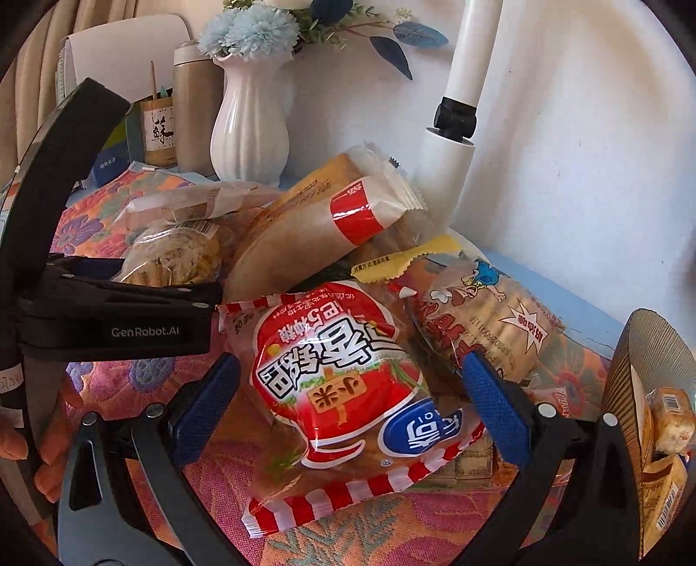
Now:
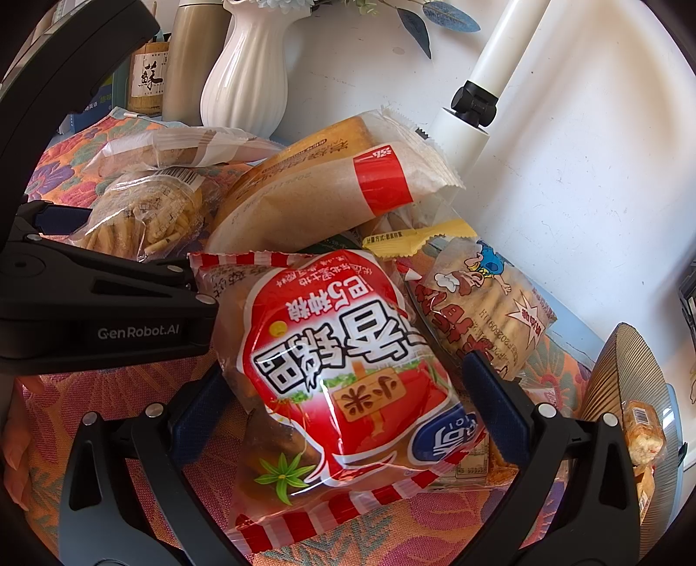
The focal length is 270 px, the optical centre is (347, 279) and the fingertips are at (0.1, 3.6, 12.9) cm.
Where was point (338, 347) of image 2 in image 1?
[315, 358]
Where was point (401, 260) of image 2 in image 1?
[393, 281]
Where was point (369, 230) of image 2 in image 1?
[358, 258]
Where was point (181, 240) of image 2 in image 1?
[203, 281]
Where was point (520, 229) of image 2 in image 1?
[528, 230]
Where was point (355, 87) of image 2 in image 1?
[349, 119]
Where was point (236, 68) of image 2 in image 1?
[236, 118]
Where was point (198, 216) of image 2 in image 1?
[216, 259]
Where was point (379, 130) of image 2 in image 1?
[362, 164]
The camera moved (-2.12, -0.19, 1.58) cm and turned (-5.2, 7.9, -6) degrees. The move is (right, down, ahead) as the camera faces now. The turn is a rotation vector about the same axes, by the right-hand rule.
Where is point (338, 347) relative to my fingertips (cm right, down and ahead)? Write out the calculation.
Same point in image 1: (315, 358)
Lens distortion: small
With the camera's turn undone = (315, 358) rotated by (5.2, -7.9, 6) degrees = (271, 328)
Parallax in x = 271 - 338 = -67 px
Pixels from centre = 271 - 347 = -76 px
Depth = (focal length · move right - pixels from centre · move ahead) / parallax = (270 · (-2.12) - (-76) · 1.58) / (-67) = (-572.4 - (-120.08)) / (-67) = -452.32 / (-67) = 6.8 cm
Right of the camera = (x - centre x) · depth / focal length = (338 - 347) · 6.8 / 270 = -0.2 cm
Down from the camera = (y - centre y) · depth / focal length = (347 - 279) · 6.8 / 270 = 1.7 cm
Offset = (right, down, depth) - fingertips = (-0.2, 1.7, 6.8) - (0.1, 3.6, 12.9) = (-0.3, -1.9, -6.1) cm
Between the fingers? no
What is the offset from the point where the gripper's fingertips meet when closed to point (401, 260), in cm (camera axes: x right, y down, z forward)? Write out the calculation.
Same point in image 1: (393, 281)
Lens distortion: small
With the camera's turn undone = (393, 281) rotated by (5.2, -7.9, 6) degrees = (356, 259)
Parallax in x = 356 - 401 = -45 px
Pixels from centre = 356 - 347 = 9 px
Depth = (focal length · move right - pixels from centre · move ahead) / parallax = (270 · (-2.12) - 9 · 1.58) / (-45) = (-572.4 - 14.22) / (-45) = -586.62 / (-45) = 13.0 cm
Right of the camera = (x - centre x) · depth / focal length = (401 - 347) · 13.0 / 270 = 2.6 cm
Down from the camera = (y - centre y) · depth / focal length = (260 - 279) · 13.0 / 270 = -0.9 cm
Offset = (right, down, depth) - fingertips = (2.6, -0.9, 13.0) - (0.1, 3.6, 12.9) = (2.5, -4.5, 0.1) cm
Between the fingers? no
